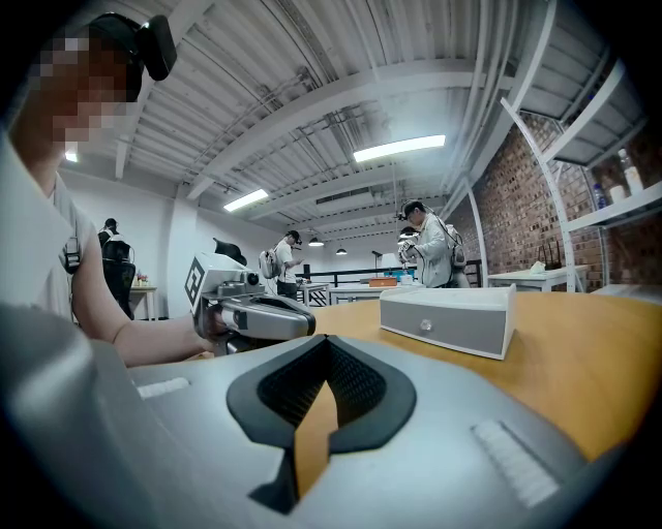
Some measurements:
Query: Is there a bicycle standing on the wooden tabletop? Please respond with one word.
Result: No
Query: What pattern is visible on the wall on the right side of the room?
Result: The wall has a pattern of reddish-brown bricks.
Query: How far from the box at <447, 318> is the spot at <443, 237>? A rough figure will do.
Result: roughly 114 centimeters
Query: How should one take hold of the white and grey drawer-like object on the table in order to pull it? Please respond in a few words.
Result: Grip the small front knob gently.
